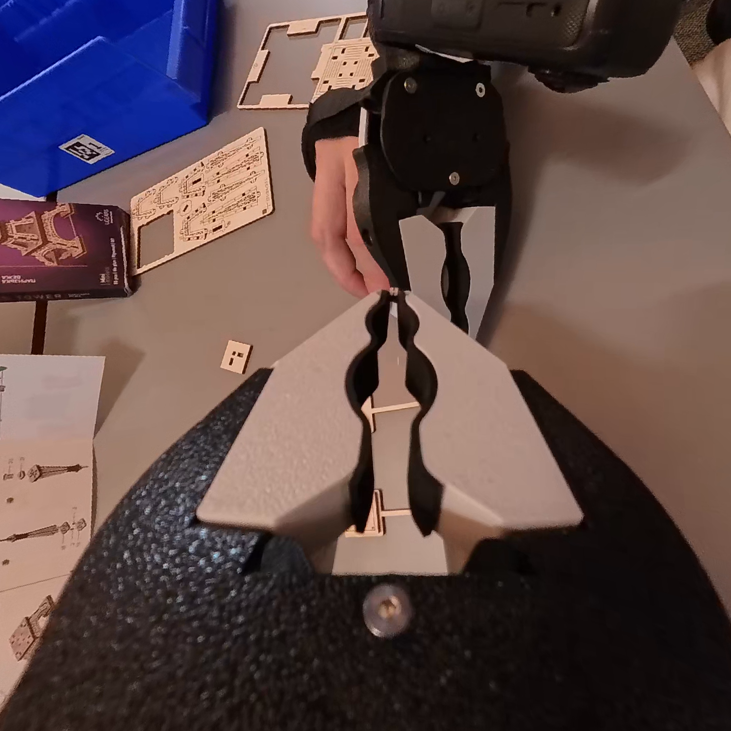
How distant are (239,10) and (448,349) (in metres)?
0.489

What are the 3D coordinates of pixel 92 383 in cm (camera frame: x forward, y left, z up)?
(34.1, 22.0, -1.2)

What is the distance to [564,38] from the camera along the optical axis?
99mm

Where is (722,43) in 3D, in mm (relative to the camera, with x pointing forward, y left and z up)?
(238, -244, 220)

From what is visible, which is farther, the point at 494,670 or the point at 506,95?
the point at 506,95

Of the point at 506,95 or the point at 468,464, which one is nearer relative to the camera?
the point at 468,464

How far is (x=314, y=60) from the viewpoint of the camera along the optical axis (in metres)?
0.334

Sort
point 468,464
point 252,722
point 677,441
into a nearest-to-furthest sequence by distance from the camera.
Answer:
point 252,722, point 468,464, point 677,441

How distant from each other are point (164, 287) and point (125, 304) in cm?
5.0

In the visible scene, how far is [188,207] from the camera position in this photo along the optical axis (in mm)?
368

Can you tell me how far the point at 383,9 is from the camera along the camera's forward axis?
150 mm

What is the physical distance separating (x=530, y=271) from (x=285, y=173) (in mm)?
220

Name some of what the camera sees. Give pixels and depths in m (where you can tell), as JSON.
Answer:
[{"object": "grey table", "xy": [634, 325], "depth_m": 0.199}, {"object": "tiny peg", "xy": [394, 290]}]

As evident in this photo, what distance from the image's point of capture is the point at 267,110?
1.146 feet

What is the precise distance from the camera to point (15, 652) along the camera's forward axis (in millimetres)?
309

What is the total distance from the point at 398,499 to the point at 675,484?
14.1 centimetres

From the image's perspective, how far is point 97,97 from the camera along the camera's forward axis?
339 millimetres

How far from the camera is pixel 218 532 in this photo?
0.067 metres
